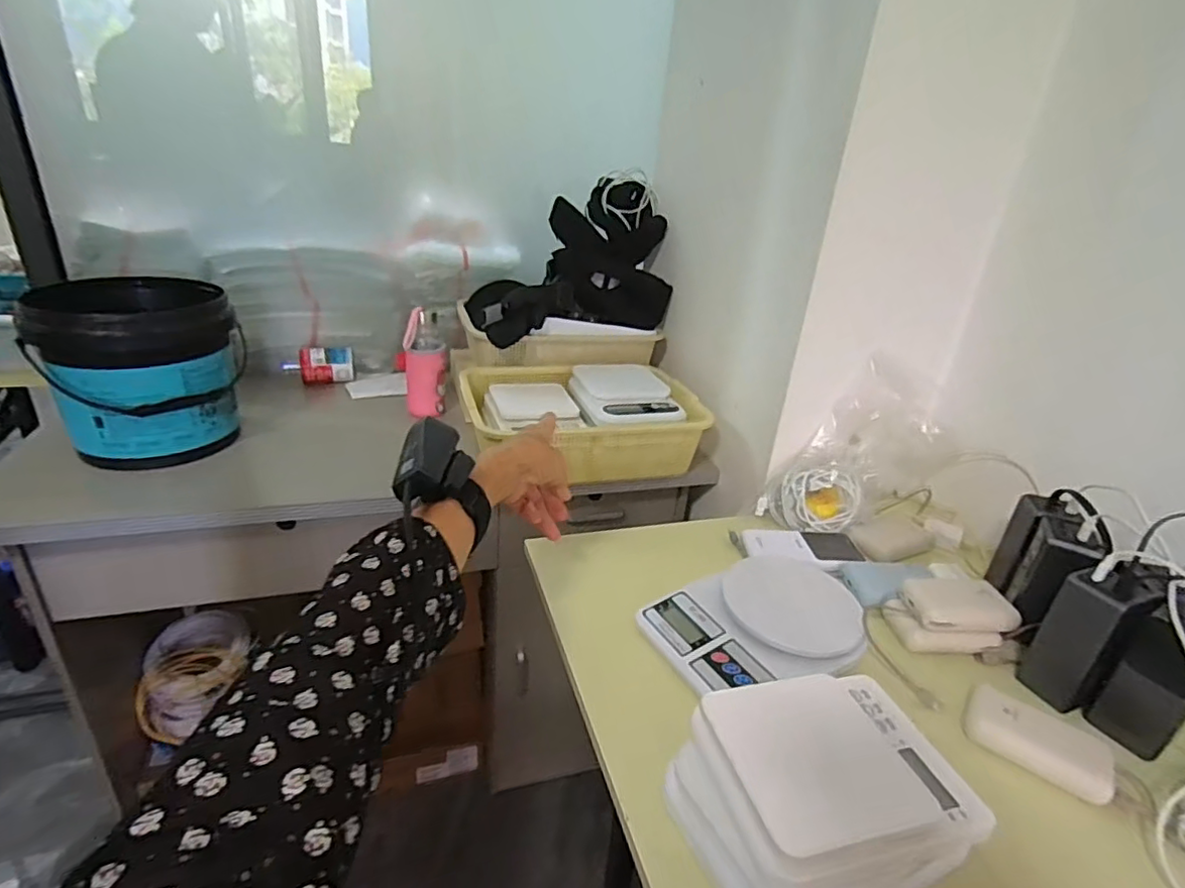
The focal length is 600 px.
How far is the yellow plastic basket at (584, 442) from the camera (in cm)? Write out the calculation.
Endpoints: (467, 422), (714, 422)
True span ≈ 38.9 cm
Apparent span = 714 - 467 = 247 px
Depth = focal length × true span / apparent span = 600 × 38.9 / 247 = 94.5 cm
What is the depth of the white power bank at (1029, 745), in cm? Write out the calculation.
Endpoints: (965, 705), (1115, 783)
True span ≈ 14.0 cm
Apparent span = √((1115 - 965)² + (783 - 705)²) = 169 px
Depth = focal length × true span / apparent span = 600 × 14.0 / 169 = 49.7 cm
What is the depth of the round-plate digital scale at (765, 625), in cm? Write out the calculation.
Endpoints: (646, 638), (860, 603)
True span ≈ 21.5 cm
Apparent span = √((860 - 646)² + (638 - 603)²) = 217 px
Depth = focal length × true span / apparent span = 600 × 21.5 / 217 = 59.4 cm
